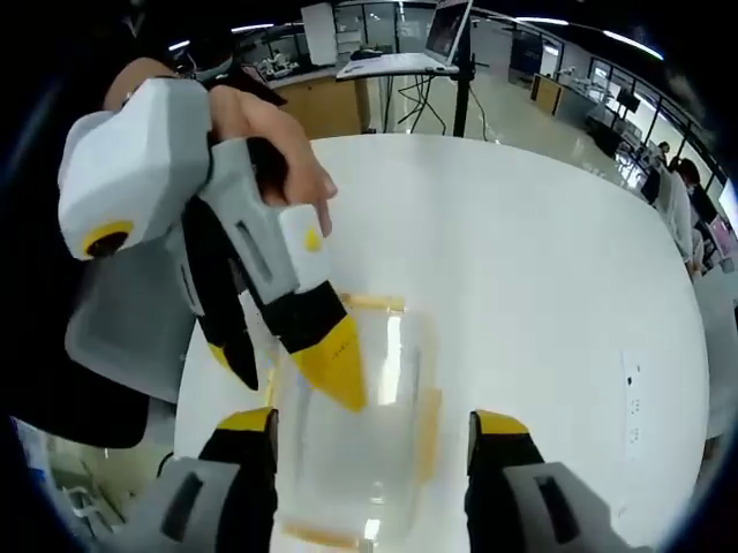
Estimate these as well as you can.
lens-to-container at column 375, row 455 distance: 7 inches
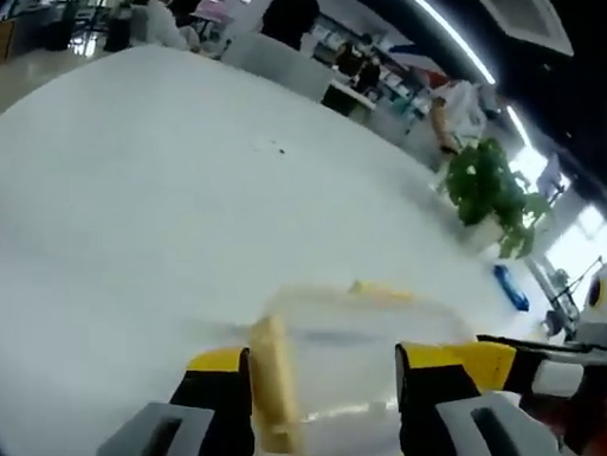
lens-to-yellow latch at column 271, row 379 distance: 4 inches
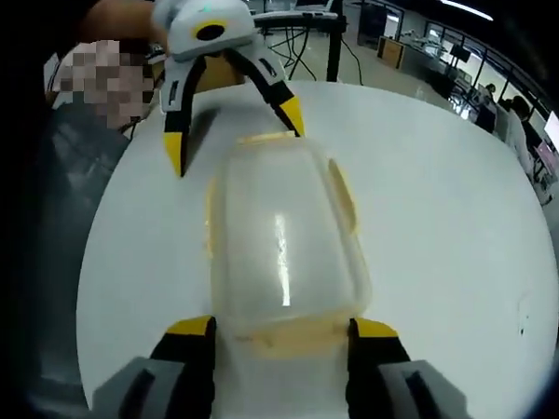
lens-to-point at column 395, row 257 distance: 5 inches
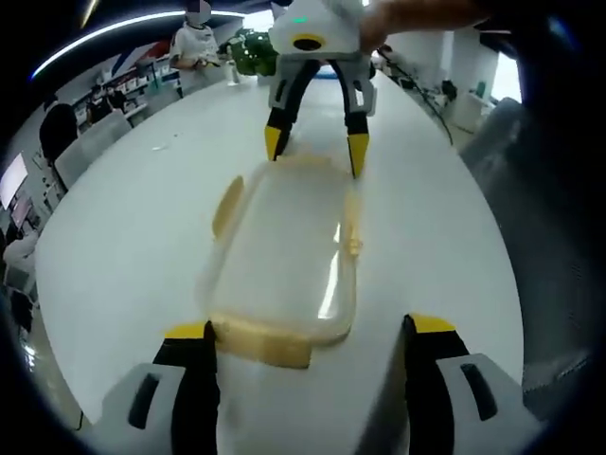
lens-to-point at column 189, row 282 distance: 5 inches
